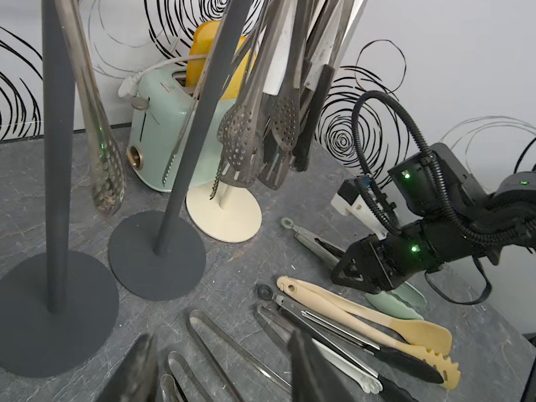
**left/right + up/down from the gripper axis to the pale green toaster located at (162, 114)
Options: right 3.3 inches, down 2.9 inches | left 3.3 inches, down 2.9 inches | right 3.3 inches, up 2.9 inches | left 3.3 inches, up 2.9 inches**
left 3.3 inches, down 2.9 inches

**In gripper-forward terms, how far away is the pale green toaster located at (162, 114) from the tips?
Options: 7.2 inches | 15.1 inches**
15.1 inches

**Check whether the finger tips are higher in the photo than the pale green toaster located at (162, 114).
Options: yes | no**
no

